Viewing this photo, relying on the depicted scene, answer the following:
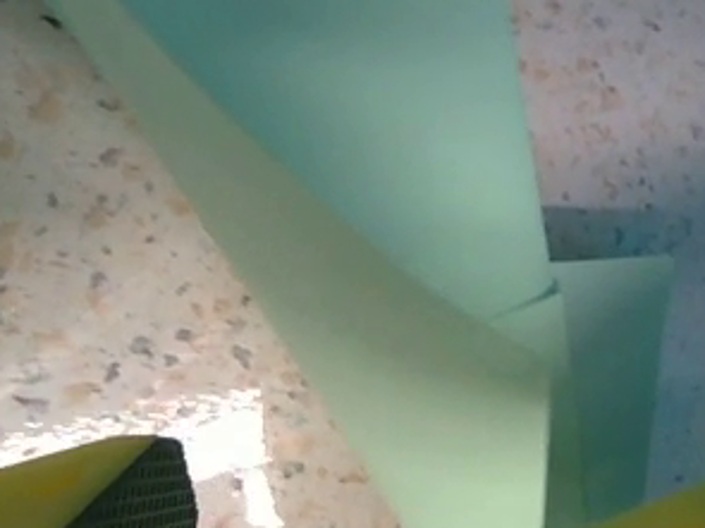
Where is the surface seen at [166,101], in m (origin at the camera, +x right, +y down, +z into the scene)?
(-0.025, -0.022, 0.129)

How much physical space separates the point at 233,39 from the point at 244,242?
29 millimetres

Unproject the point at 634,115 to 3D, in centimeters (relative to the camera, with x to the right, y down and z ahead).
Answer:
(5.3, -2.7, 16.8)

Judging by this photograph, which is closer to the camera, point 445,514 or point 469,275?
point 445,514

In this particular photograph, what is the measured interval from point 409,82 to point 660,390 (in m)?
0.093

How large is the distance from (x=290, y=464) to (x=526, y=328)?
0.048 metres

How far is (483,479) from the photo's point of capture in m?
0.135

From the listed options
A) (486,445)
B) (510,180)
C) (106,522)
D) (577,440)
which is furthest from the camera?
(577,440)

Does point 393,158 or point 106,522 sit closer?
point 106,522

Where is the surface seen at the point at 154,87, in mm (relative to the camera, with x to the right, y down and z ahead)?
(-26, -24, 127)

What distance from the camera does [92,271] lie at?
0.133m

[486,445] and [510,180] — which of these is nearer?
[486,445]

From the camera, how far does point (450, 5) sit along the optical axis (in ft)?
0.471

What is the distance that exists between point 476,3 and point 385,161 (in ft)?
0.096

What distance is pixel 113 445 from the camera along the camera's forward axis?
9.2 cm

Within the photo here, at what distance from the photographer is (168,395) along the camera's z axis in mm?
143

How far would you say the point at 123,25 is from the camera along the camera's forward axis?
12.3cm

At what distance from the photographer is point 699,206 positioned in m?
0.184

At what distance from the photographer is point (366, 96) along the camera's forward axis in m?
0.142

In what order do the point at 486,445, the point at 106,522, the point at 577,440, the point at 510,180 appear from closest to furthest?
the point at 106,522, the point at 486,445, the point at 510,180, the point at 577,440

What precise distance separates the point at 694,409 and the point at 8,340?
140mm

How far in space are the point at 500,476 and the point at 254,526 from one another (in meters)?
0.044

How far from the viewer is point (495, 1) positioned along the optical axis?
0.483ft
